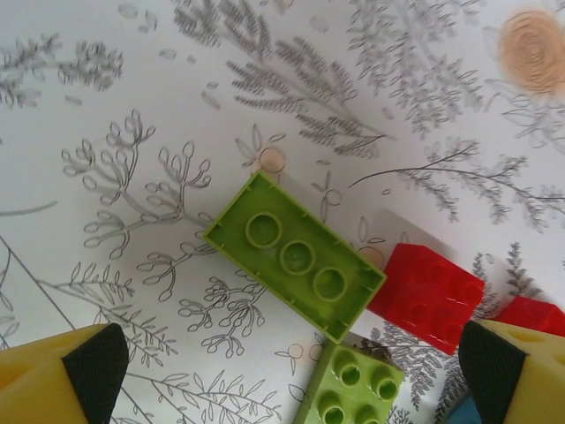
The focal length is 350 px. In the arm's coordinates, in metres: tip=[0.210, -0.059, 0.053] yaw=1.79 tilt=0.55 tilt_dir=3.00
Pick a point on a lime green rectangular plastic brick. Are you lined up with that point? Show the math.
Lime green rectangular plastic brick: pixel (297, 257)
Spot straight below the gripper: (268, 305)
Gap right in the image ~ 0.009 m
Gap up in the image ~ 0.019 m
Image right, in the arm's axes = (cos(yaw), sin(yaw)) = (cos(1.79), sin(1.79)) = (-0.217, 0.976)
Image up, in the arm's axes = (-sin(yaw), cos(yaw)) = (-0.976, -0.217)
Move = gap right * image right + gap up * image up = 0.009 * (-0.217, 0.976) + 0.019 * (-0.976, -0.217) = (-0.020, 0.005) m
New position = tip + move = (0.210, -0.059) + (-0.020, 0.005) = (0.190, -0.054) m
Length of the move = sqrt((-0.020)**2 + 0.005**2) = 0.021 m
Lined up (within 0.02 m)? 0.021 >= 0.02, so no
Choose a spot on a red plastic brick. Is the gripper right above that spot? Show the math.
Red plastic brick: pixel (425, 296)
Spot straight below the gripper: (268, 305)
Gap right in the image ~ 0.055 m
Gap up in the image ~ 0.005 m
Image right, in the arm's axes = (cos(yaw), sin(yaw)) = (cos(1.79), sin(1.79)) = (-0.217, 0.976)
Image up, in the arm's axes = (-sin(yaw), cos(yaw)) = (-0.976, -0.217)
Move = gap right * image right + gap up * image up = 0.055 * (-0.217, 0.976) + 0.005 * (-0.976, -0.217) = (-0.017, 0.053) m
New position = tip + move = (0.210, -0.059) + (-0.017, 0.053) = (0.193, -0.006) m
Length of the move = sqrt((-0.017)**2 + 0.053**2) = 0.056 m
Lined up (within 0.02 m)? 0.056 >= 0.02, so no
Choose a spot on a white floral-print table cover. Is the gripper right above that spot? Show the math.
White floral-print table cover: pixel (159, 79)
Spot straight below the gripper: (268, 305)
Gap right in the image ~ -0.041 m
Gap up in the image ~ 0.089 m
Image right, in the arm's axes = (cos(yaw), sin(yaw)) = (cos(1.79), sin(1.79)) = (-0.217, 0.976)
Image up, in the arm's axes = (-sin(yaw), cos(yaw)) = (-0.976, -0.217)
Move = gap right * image right + gap up * image up = -0.041 * (-0.217, 0.976) + 0.089 * (-0.976, -0.217) = (-0.078, -0.059) m
New position = tip + move = (0.210, -0.059) + (-0.078, -0.059) = (0.132, -0.118) m
Length of the move = sqrt((-0.078)**2 + (-0.059)**2) = 0.098 m
Lined up (within 0.02 m)? 0.098 >= 0.02, so no
